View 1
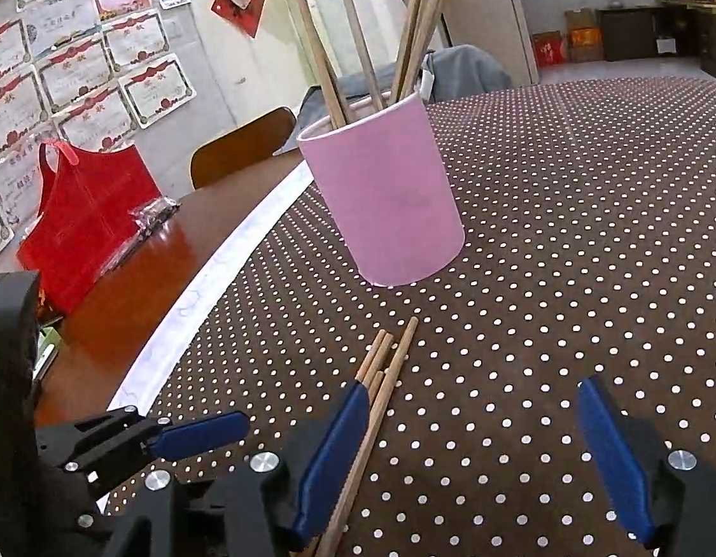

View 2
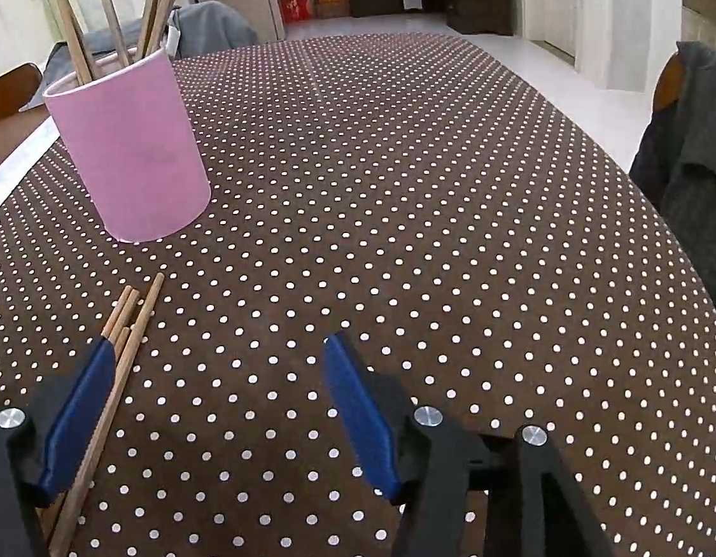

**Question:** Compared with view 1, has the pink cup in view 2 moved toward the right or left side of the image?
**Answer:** Left

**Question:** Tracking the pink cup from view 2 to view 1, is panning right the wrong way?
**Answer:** No

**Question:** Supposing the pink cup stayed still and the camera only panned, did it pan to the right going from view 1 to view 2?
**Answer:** Yes

